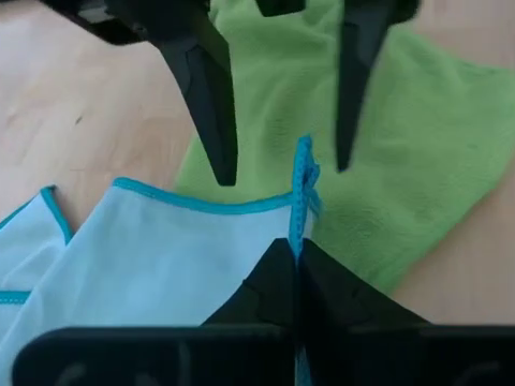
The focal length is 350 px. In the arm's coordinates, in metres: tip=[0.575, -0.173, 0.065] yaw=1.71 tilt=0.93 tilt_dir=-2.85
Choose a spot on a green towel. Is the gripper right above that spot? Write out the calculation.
Green towel: at (430, 128)
Where the gripper would land: (309, 307)
Gap right in the picture ≈ 0.070 m
Gap up in the picture ≈ 0.082 m
Picture right, in the arm's axes = (cos(yaw), sin(yaw)) = (cos(1.71), sin(1.71)) = (-0.139, 0.990)
Picture up, in the arm's axes = (-sin(yaw), cos(yaw)) = (-0.990, -0.139)
Move = gap right × picture right + gap up × picture up = 0.070 × (-0.139, 0.990) + 0.082 × (-0.990, -0.139) = (-0.091, 0.058) m
Target = tip + move = (0.575, -0.173) + (-0.091, 0.058) = (0.484, -0.115) m
Length of the move = √((-0.091)² + 0.058²) = 0.108 m
Lined up (within 0.02 m)? 0.108 ≥ 0.02, so no
